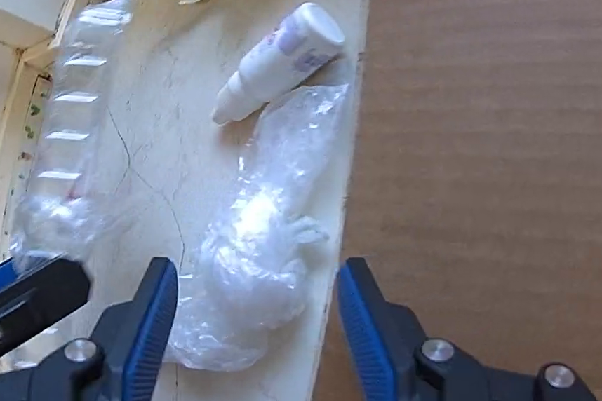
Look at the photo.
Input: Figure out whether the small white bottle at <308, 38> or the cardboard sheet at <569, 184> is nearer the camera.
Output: cardboard sheet
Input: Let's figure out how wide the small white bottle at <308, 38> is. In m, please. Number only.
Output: 0.023
